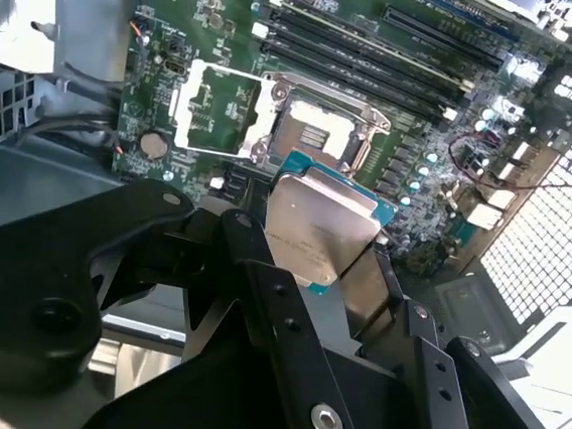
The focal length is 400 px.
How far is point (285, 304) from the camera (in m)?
0.08
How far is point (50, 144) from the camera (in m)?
0.32
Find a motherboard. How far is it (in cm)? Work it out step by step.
Location: (367, 86)
Opposite edges: (129, 56), (511, 142)
Apparent span = sqrt((511 - 129)^2 + (142 - 56)^2) = 392 px
Actual span: about 28.8 cm
Depth = focal length * actual span / apparent span = 400 * 28.8 / 392 = 29.4 cm
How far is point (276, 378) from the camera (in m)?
0.07
